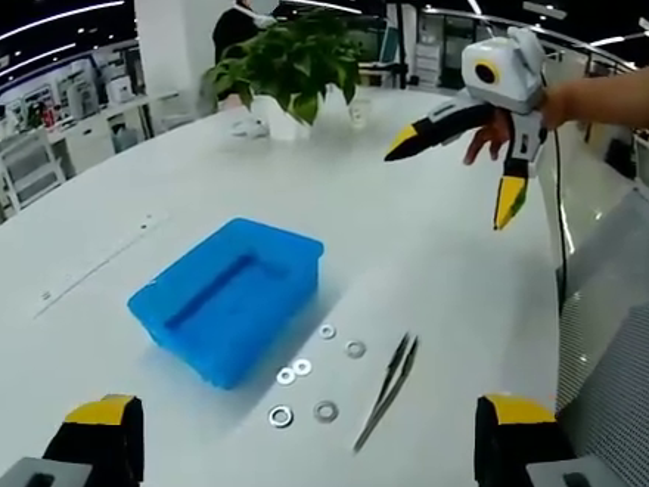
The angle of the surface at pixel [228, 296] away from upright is 89°.
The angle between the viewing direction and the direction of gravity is 54°.
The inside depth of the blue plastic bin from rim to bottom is 4.9 centimetres.
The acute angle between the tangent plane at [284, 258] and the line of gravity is 6°.
